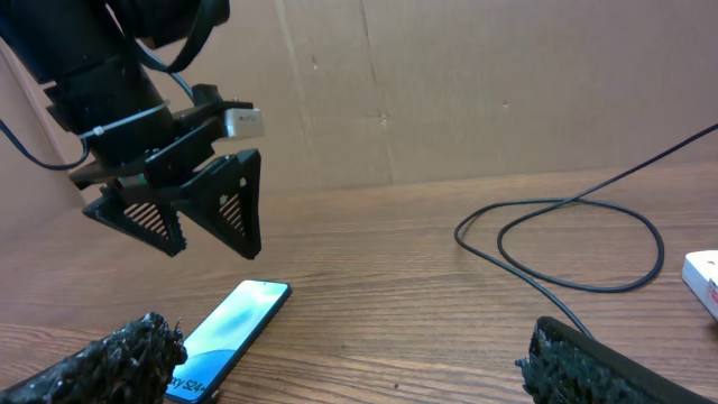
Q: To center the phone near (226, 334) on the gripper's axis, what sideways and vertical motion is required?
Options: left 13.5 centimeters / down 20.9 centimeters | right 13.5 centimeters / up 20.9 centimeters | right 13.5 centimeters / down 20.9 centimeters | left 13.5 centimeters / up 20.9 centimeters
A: left 13.5 centimeters / down 20.9 centimeters
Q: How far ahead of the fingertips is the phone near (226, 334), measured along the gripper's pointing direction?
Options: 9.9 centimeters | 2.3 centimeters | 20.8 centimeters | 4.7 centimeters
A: 20.8 centimeters
